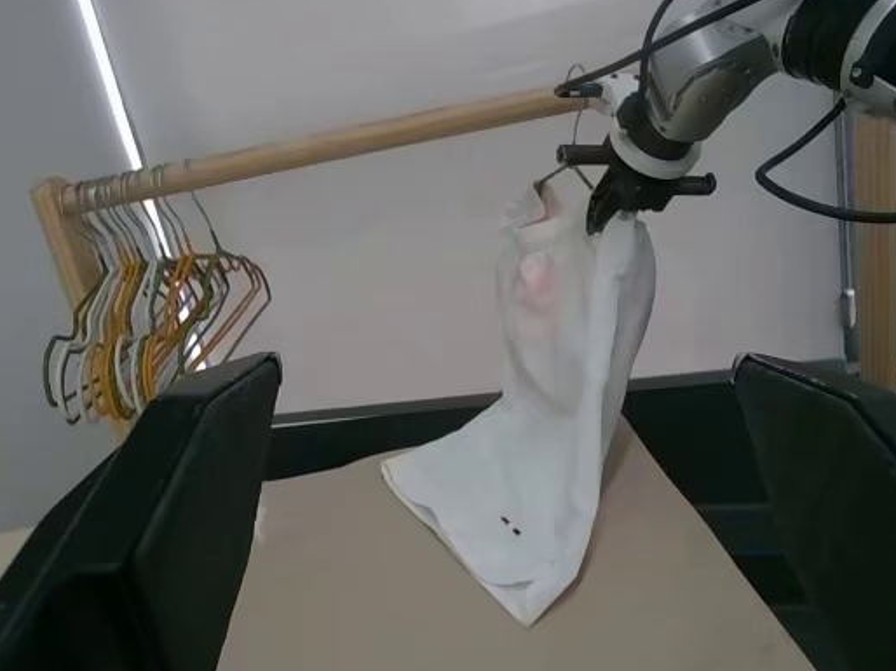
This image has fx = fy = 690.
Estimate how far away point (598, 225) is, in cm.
53.9
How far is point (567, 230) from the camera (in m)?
0.567
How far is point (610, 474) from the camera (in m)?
0.577
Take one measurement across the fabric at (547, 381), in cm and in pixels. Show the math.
Real size ≈ 29.0 cm
Endpoints: (460, 559), (629, 217)
Size in the image = √((629 − 460)² + (559 − 217)²) = 381 px
